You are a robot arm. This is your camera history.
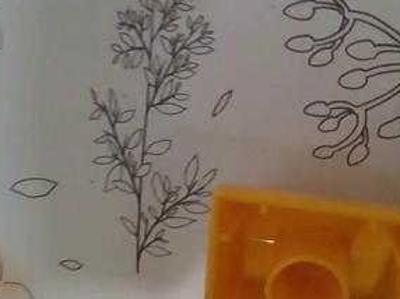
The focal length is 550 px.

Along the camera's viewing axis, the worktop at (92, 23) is 10.3 centimetres out.
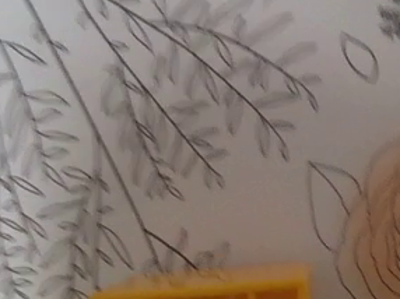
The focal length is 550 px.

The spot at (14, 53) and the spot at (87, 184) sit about 2.9 centimetres from each other.
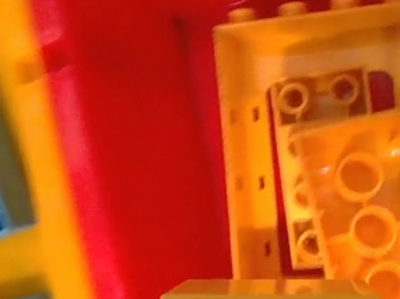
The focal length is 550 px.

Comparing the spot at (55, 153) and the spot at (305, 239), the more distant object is the spot at (305, 239).
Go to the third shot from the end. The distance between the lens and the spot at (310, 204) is 8.1 centimetres.
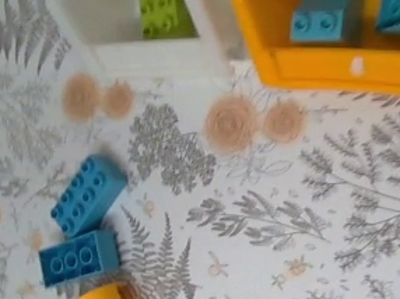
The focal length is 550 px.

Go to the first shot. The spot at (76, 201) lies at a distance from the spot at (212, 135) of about 3.1 centimetres.
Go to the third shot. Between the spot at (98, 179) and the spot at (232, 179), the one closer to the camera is the spot at (98, 179).
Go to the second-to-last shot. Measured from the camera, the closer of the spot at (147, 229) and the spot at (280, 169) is the spot at (147, 229).
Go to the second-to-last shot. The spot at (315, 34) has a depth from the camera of 17.1 centimetres.
